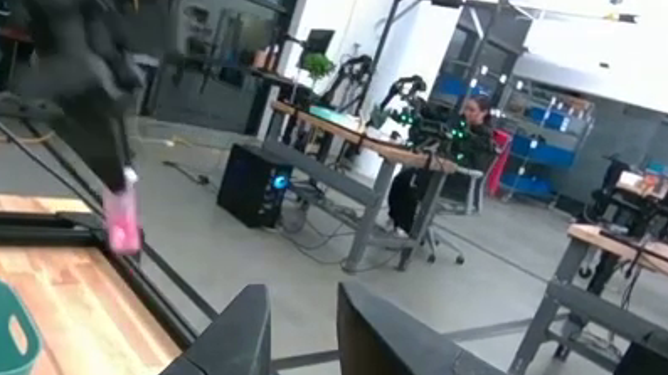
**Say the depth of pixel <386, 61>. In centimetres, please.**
484 cm.

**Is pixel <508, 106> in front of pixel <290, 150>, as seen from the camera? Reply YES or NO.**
NO.

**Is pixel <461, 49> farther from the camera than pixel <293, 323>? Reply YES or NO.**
YES.

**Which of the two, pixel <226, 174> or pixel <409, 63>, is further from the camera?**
Pixel <409, 63>.

